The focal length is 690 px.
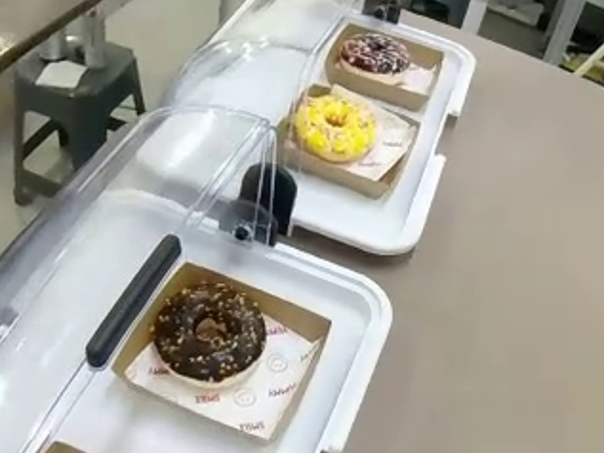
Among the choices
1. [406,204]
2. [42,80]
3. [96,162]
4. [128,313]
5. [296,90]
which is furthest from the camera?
[42,80]

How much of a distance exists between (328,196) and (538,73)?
19.31 inches

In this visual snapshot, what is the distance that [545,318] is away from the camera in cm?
66.9

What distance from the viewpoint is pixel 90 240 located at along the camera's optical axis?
440 mm

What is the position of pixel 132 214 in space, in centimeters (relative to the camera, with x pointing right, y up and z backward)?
(-11.4, 0.9, -45.7)

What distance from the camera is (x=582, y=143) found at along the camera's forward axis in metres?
0.905

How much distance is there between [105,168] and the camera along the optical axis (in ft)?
1.655

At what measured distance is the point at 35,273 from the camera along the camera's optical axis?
421 millimetres

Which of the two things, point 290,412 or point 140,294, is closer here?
point 140,294

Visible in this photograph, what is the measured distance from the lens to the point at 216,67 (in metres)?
0.599

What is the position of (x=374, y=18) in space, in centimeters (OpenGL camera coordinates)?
(10.4, 30.7, -98.0)

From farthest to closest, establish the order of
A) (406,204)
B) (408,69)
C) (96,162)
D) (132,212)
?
(408,69) → (406,204) → (96,162) → (132,212)

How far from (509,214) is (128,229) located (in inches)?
18.87

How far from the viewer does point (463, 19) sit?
7.950ft

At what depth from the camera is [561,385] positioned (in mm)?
615

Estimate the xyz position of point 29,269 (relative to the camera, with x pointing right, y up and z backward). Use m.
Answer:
(-0.176, -0.025, -0.424)

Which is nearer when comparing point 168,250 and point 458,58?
point 168,250

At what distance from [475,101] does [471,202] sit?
21.1cm

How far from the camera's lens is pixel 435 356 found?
0.617m

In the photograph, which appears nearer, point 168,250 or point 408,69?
point 168,250

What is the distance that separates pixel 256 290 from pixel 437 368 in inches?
7.01

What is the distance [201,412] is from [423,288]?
0.852 ft

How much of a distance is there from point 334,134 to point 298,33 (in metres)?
0.158
